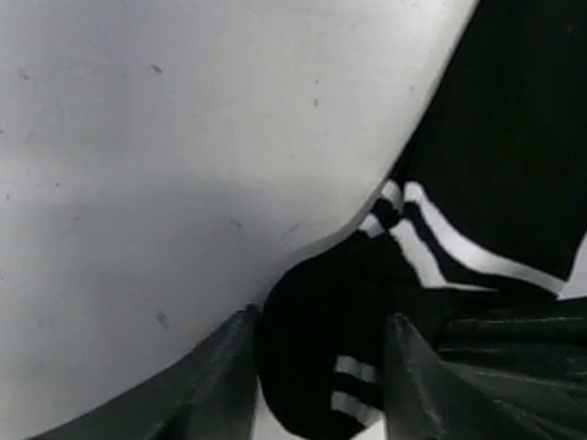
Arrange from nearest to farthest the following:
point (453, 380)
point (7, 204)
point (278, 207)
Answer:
point (453, 380), point (7, 204), point (278, 207)

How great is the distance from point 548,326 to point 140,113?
0.328 ft

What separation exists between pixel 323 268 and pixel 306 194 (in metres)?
0.018

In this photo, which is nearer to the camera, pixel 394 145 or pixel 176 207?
pixel 176 207

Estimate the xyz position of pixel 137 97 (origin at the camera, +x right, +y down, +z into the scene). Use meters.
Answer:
(-0.028, -0.022, 0.126)

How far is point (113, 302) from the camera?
0.450 feet

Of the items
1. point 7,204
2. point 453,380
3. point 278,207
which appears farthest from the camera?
point 278,207

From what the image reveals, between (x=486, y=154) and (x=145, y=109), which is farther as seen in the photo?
(x=486, y=154)

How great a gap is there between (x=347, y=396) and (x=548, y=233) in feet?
0.240

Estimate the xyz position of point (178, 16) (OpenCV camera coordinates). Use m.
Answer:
(-0.020, -0.037, 0.125)

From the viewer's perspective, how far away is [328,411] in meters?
0.168

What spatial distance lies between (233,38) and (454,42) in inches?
2.17

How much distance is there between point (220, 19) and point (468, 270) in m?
0.091

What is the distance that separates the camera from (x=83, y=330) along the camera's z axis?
136mm

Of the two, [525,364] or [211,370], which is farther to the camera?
[525,364]

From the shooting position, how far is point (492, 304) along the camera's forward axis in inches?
7.14

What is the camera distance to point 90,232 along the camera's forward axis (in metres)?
0.131

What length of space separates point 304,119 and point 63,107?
4.8 centimetres

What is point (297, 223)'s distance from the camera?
15.1 cm

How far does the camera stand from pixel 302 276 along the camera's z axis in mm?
154

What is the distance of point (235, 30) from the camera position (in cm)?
13.1

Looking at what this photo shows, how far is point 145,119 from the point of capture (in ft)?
0.421

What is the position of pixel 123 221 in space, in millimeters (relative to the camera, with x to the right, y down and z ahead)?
(-32, 0, 133)
